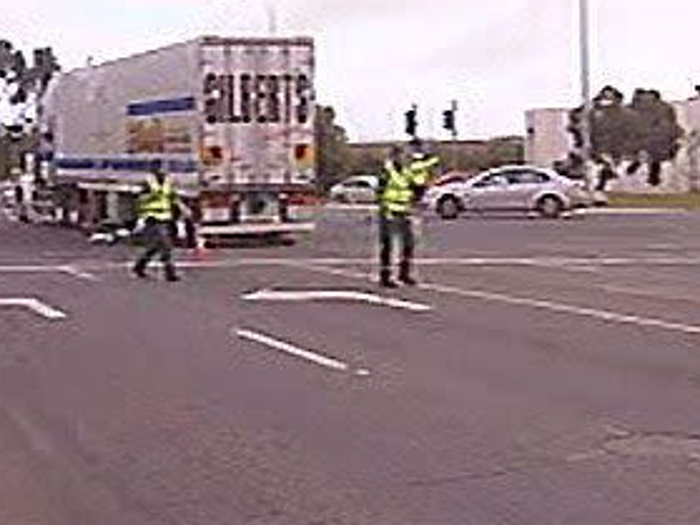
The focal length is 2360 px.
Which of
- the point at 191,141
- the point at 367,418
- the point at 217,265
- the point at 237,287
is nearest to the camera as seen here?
the point at 367,418

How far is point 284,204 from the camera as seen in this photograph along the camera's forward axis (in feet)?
142

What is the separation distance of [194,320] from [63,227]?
33849 mm

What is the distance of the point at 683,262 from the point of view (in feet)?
115

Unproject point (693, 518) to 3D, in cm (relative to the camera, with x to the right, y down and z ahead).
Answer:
(153, 114, 1055)

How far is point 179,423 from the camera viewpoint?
1453cm

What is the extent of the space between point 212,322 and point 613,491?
1182 centimetres

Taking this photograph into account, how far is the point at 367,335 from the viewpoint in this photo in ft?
69.5

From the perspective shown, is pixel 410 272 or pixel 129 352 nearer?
pixel 129 352

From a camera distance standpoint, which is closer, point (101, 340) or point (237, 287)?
point (101, 340)

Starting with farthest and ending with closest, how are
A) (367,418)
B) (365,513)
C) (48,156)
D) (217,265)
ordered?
(48,156) → (217,265) → (367,418) → (365,513)

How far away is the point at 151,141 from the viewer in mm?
45538

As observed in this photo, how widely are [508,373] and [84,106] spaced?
120 feet

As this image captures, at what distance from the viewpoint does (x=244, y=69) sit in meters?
42.6

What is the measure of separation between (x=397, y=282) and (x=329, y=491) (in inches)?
698

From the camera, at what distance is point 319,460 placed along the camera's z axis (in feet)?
41.6

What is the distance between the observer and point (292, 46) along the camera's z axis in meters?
42.8

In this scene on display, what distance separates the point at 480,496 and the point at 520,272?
2144cm

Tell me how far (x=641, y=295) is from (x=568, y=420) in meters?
12.5

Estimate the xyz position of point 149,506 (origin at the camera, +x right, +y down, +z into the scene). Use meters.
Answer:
(-0.96, 1.16, 11.30)

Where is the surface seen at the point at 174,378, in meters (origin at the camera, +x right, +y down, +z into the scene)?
(-1.29, 0.85, 17.38)

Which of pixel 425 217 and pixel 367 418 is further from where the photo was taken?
pixel 425 217

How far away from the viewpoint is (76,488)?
39.1 feet
